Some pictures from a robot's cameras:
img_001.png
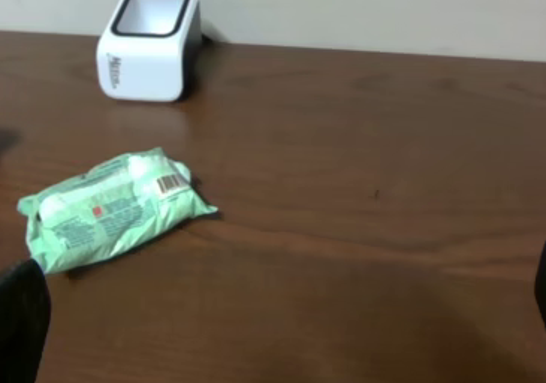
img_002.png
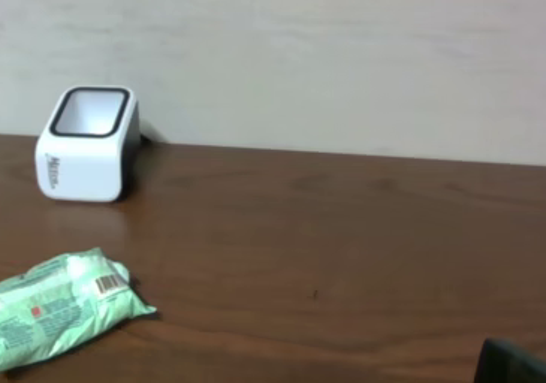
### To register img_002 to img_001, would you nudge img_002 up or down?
up

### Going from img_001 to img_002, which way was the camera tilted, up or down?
up

